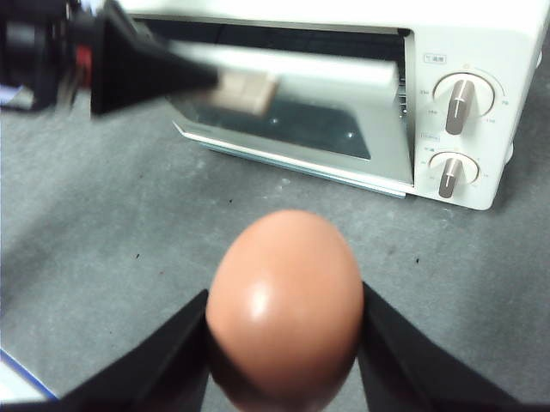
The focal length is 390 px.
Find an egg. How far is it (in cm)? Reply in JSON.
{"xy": [285, 304], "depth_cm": 8.7}
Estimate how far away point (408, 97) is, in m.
0.27
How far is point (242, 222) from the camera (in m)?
0.43
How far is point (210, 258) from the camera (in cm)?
41.7
